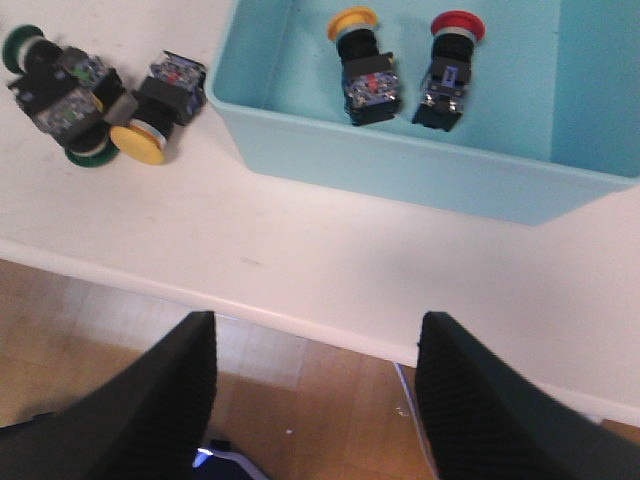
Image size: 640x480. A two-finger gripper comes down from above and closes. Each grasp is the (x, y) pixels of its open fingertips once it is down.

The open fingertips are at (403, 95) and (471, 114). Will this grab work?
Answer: Yes

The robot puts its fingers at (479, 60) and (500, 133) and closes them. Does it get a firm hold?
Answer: No

